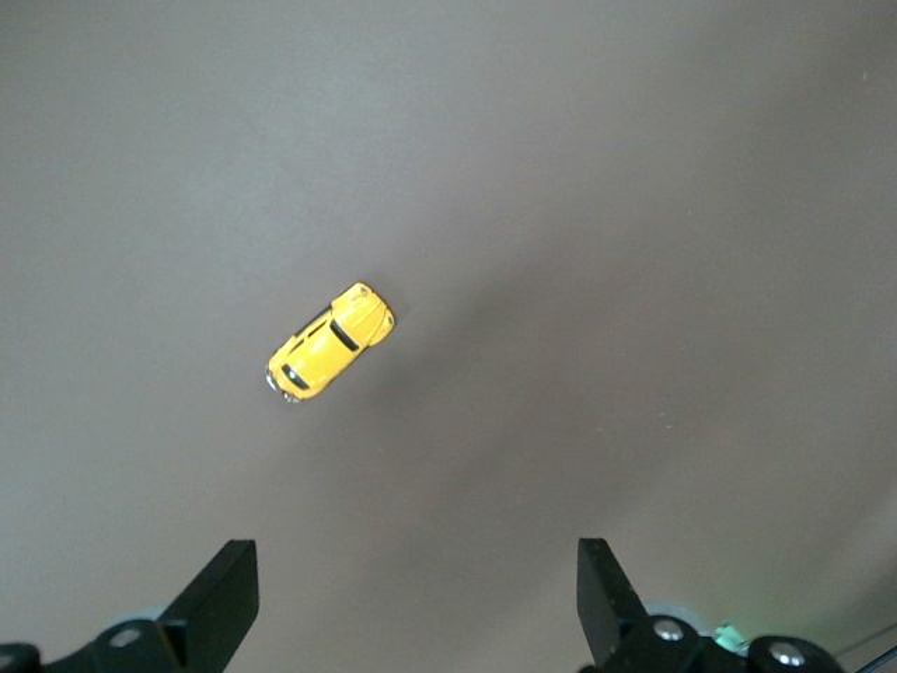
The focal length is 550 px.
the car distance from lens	41.6 centimeters
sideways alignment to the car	left by 8.4 centimeters
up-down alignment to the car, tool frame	up by 4.1 centimeters
